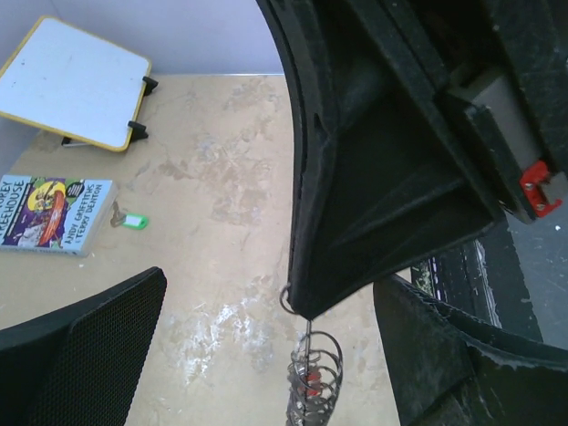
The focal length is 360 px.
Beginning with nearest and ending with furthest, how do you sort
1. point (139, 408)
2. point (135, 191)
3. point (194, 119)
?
point (139, 408)
point (135, 191)
point (194, 119)

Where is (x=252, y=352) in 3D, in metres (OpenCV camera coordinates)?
(-0.039, 0.169, 0.427)

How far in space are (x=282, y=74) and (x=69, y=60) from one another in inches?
16.98

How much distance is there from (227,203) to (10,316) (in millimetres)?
333

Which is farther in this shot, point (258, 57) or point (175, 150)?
point (258, 57)

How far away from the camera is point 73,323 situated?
0.279 ft

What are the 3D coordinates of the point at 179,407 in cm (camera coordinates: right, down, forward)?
(-11.9, 22.0, 39.6)

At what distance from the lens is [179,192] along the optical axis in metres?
0.588

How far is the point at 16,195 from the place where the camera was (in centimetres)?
58.1

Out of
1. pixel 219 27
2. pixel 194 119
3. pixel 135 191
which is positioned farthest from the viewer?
pixel 219 27

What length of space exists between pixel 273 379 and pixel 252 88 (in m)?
0.573

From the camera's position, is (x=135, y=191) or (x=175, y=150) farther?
(x=175, y=150)

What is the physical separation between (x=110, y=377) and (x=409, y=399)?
0.090 m

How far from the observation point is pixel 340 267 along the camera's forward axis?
5.14 inches

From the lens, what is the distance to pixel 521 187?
96 mm

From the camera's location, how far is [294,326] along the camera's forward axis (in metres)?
0.443

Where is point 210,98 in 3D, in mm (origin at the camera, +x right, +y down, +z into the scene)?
(-153, -238, 737)

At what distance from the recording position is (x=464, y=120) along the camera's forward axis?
0.085 m

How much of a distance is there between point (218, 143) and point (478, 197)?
58.7 centimetres

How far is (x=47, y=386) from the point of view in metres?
0.075

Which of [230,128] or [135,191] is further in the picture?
[230,128]

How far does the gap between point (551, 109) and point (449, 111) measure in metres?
0.022

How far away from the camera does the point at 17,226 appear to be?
54.7 cm
